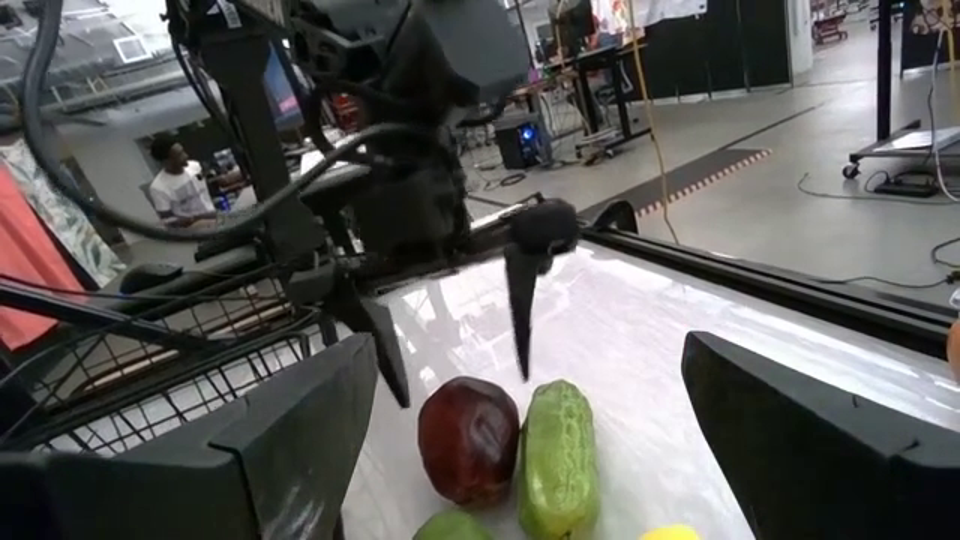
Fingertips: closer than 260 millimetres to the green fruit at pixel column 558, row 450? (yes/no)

yes

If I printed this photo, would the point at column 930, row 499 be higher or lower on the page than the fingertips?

lower

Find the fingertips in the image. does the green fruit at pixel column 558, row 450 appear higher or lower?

lower

